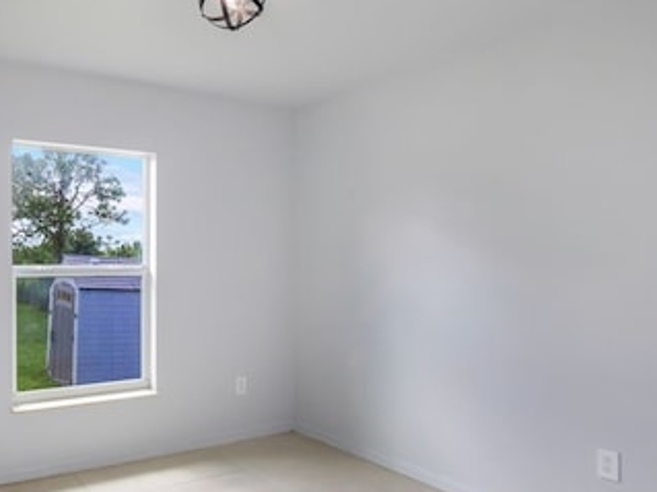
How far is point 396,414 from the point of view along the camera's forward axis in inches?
142

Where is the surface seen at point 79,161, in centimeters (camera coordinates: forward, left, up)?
(345, 157, 53)

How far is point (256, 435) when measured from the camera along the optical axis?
4.10 meters

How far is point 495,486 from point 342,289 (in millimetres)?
1468

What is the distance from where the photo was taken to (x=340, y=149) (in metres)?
4.02

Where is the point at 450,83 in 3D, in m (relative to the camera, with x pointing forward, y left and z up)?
(3.37, -0.62, 0.88)

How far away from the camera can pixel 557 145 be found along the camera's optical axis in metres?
2.93

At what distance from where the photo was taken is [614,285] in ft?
8.94

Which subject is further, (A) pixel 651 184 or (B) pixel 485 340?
(B) pixel 485 340

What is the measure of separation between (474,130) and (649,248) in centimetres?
102

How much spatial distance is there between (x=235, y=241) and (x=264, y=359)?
2.89ft

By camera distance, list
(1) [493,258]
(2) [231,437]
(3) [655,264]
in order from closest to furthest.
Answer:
(3) [655,264] → (1) [493,258] → (2) [231,437]

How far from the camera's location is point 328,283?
4.08m

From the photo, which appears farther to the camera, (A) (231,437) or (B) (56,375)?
(A) (231,437)

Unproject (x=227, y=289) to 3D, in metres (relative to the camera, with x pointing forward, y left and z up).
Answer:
(4.01, 0.72, -0.31)

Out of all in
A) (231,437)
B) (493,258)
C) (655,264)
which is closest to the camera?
(655,264)

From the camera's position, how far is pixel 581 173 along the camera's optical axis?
9.33 ft

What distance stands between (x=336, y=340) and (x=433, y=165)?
4.40 feet

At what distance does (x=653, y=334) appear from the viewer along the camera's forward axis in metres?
2.61

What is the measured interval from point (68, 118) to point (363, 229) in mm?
1949

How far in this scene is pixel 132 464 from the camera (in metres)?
3.42

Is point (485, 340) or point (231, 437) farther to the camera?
point (231, 437)

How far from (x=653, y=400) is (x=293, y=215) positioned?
2502 millimetres
